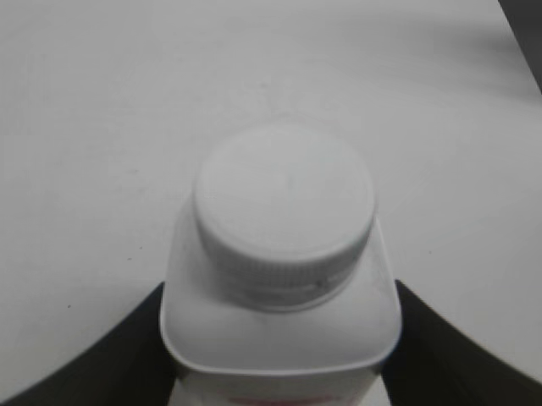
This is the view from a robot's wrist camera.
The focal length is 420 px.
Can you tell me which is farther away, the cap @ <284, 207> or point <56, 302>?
Looks like point <56, 302>.
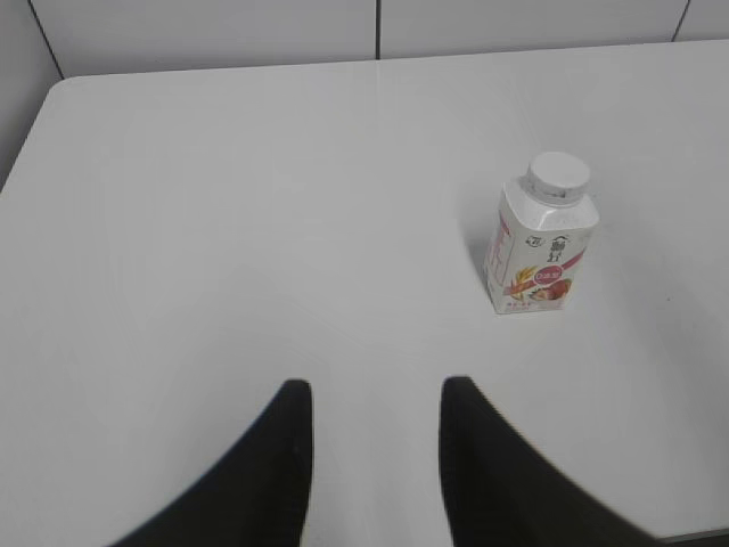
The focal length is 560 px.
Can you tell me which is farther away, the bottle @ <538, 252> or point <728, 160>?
Looks like point <728, 160>.
